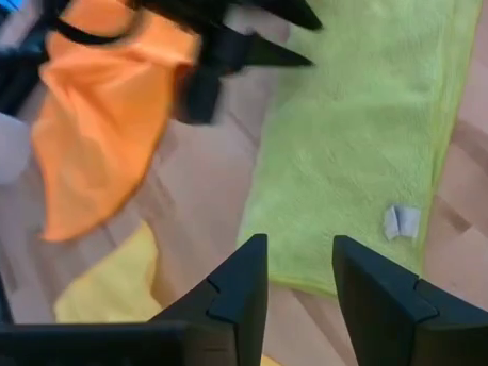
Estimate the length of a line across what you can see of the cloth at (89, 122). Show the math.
Actual span ≈ 24.1 cm
Edge pixels: (44, 228), (124, 42)
Apparent span = √((124 - 44)² + (228 - 42)²) = 202 px
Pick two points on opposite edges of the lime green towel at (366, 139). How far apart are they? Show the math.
Actual span ≈ 15.1 cm
Edge pixels: (268, 116), (443, 157)
Apparent span = √((443 - 268)² + (157 - 116)²) = 180 px
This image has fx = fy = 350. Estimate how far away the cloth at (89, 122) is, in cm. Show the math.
Distance from the camera = focal length × actual span / apparent span = 350 × 24.1 / 202 = 41.8 cm
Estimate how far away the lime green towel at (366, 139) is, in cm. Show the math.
Distance from the camera = focal length × actual span / apparent span = 350 × 15.1 / 180 = 29.4 cm
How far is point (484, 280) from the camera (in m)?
0.22
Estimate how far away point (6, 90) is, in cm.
50.1
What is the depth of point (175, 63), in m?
0.35
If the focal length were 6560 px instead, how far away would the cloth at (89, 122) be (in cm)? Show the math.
Distance from the camera = focal length × actual span / apparent span = 6560 × 24.1 / 202 = 782.7 cm
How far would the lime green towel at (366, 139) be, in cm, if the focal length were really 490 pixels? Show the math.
Distance from the camera = focal length × actual span / apparent span = 490 × 15.1 / 180 = 41.1 cm
